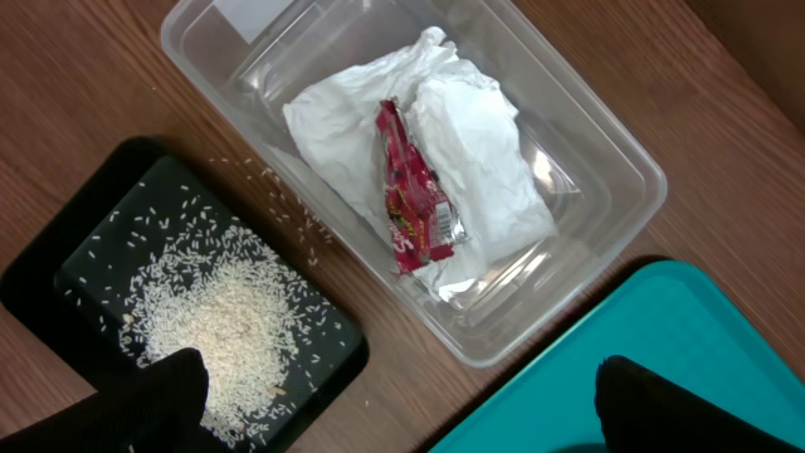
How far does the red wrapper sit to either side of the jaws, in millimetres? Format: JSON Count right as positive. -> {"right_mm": 15}
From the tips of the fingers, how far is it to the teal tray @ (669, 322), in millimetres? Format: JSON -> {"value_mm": 378}
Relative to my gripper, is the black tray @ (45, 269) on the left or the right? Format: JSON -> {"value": "left"}
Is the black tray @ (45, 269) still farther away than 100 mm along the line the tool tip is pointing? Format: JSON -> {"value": true}
